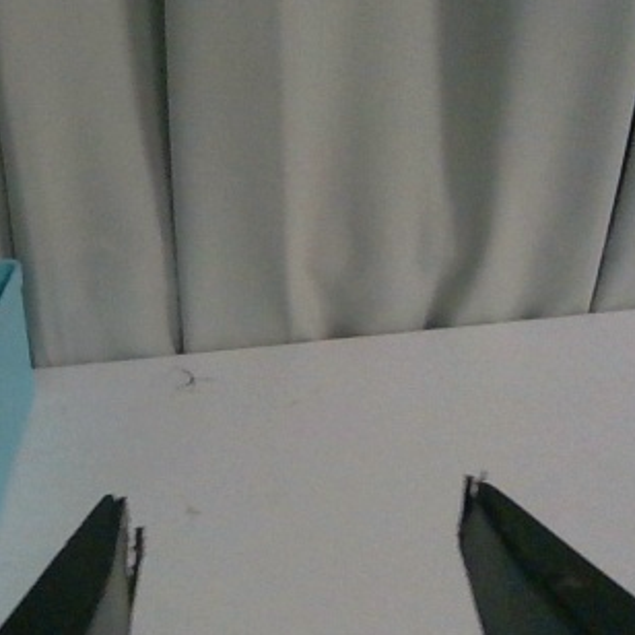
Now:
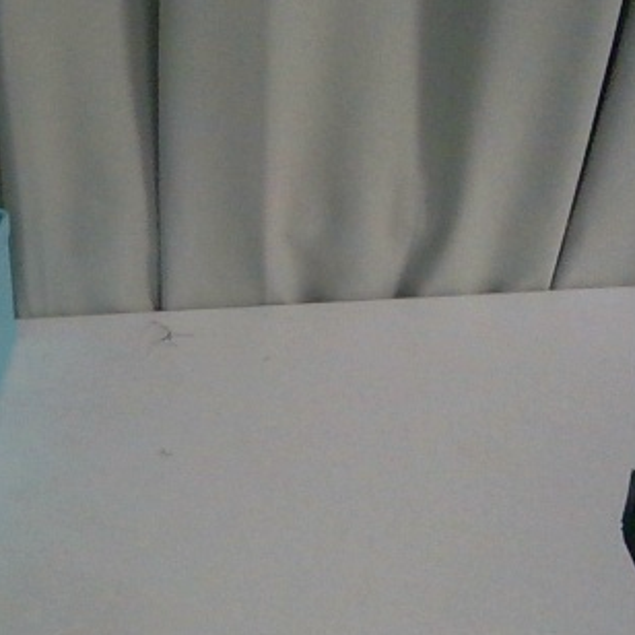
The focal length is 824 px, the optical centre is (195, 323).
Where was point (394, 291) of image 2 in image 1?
[425, 322]
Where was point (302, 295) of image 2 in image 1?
[328, 331]
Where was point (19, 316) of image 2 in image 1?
[36, 366]
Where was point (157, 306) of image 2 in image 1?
[178, 349]
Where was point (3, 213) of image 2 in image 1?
[14, 263]
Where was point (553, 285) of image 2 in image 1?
[593, 307]
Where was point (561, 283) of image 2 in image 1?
[602, 305]
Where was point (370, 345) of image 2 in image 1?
[403, 381]
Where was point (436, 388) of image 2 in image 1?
[476, 426]
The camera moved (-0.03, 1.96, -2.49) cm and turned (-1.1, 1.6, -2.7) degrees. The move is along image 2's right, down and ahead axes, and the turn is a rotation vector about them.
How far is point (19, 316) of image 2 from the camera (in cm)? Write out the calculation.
Same point in image 1: (36, 366)
Lens distortion: small
Without the rotation = (36, 366) rotated by (1.1, -1.6, 2.7) degrees = (11, 342)
Parallax in y = 342 − 316 = 26 px
Pixels from centre = 342 − 323 = 19 px
Depth = (focal length × move down − pixels from centre × move ahead) / parallax = (824 × 1.96 − 19 × (-2.49)) / 26 = (1615.04 − (-47.31)) / 26 = 1662.35 / 26 = 63.9 cm
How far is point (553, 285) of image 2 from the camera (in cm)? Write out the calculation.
Same point in image 1: (593, 307)
Lens distortion: small
Without the rotation = (593, 307) rotated by (1.1, -1.6, 2.7) degrees = (566, 309)
Parallax in y = 309 − 285 = 24 px
Pixels from centre = 309 − 323 = -14 px
Depth = (focal length × move down − pixels from centre × move ahead) / parallax = (824 × 1.96 − (-14) × (-2.49)) / 24 = (1615.04 − 34.86) / 24 = 1580.18 / 24 = 65.8 cm
